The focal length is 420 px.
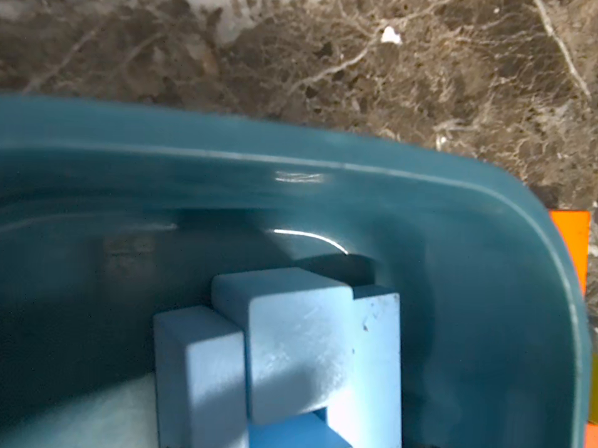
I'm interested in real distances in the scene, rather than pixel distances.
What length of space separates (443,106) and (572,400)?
0.349ft

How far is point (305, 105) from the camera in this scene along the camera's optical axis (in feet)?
0.455

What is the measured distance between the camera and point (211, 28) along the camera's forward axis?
123 millimetres

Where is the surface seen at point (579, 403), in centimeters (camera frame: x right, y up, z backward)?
(6.8, -4.1, -10.3)

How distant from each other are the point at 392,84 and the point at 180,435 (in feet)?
0.415

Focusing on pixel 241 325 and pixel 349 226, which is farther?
pixel 349 226

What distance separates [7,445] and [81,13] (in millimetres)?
102

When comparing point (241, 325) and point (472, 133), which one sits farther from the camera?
point (472, 133)

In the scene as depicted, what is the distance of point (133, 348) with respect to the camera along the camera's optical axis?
113 millimetres

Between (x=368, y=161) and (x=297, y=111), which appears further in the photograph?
(x=297, y=111)

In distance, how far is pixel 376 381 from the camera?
13.4cm

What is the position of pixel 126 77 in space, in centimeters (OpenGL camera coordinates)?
(-4.6, 3.7, -11.3)

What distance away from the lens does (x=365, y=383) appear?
132 mm

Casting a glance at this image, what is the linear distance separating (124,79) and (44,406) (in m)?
0.081

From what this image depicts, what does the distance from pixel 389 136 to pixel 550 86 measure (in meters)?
0.099

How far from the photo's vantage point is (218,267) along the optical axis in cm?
12.4

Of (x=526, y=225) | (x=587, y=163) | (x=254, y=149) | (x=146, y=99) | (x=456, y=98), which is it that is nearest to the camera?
(x=254, y=149)

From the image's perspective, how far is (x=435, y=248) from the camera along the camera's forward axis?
0.120 metres

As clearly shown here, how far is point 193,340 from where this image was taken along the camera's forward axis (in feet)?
0.309

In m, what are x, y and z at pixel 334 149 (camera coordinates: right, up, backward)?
(0.006, 0.011, -0.067)

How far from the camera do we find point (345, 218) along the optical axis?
0.129m

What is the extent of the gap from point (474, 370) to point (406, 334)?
0.026 metres

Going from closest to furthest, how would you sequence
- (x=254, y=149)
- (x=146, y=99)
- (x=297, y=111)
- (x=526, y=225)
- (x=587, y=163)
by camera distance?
(x=254, y=149) < (x=526, y=225) < (x=146, y=99) < (x=297, y=111) < (x=587, y=163)
